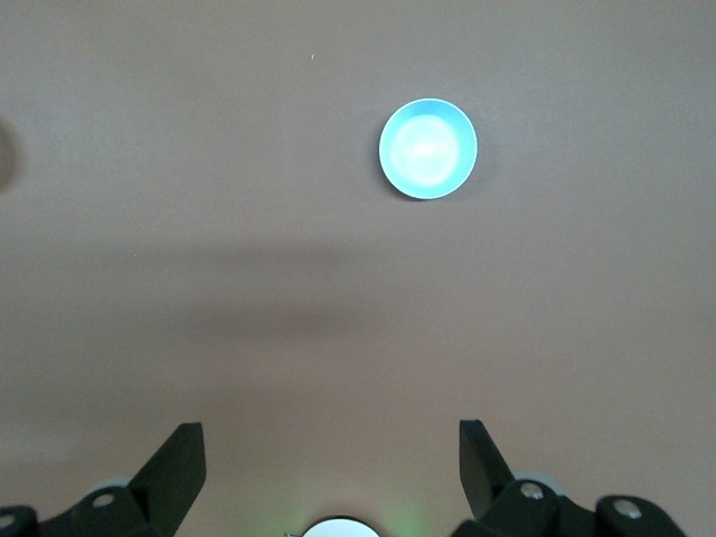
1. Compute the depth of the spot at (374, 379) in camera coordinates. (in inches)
25.1 in
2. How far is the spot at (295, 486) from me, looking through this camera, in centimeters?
68.0 cm
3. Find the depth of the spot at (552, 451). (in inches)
25.5 in
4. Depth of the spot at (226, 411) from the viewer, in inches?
25.9 in
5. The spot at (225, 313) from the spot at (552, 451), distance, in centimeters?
52.9 cm
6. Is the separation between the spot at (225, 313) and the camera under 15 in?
no
